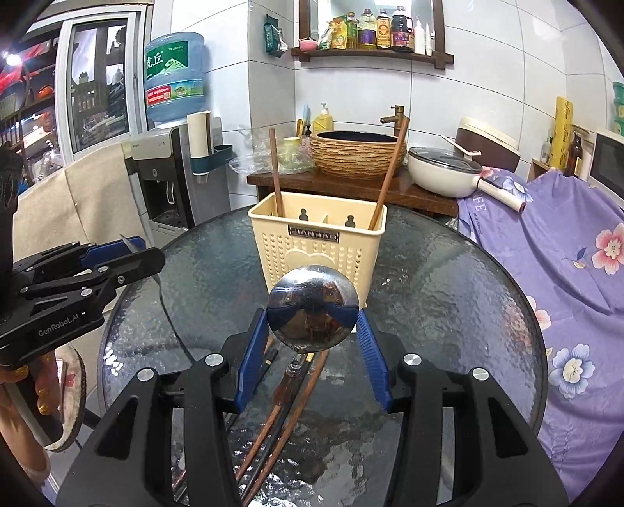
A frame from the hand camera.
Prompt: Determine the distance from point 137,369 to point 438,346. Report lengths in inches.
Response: The segment joining point 137,369 and point 438,346 has a length of 16.4in.

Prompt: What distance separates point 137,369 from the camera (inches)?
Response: Looking through the camera, point 137,369 is about 9.3in away.

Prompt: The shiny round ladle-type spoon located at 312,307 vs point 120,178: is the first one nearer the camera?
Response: Yes

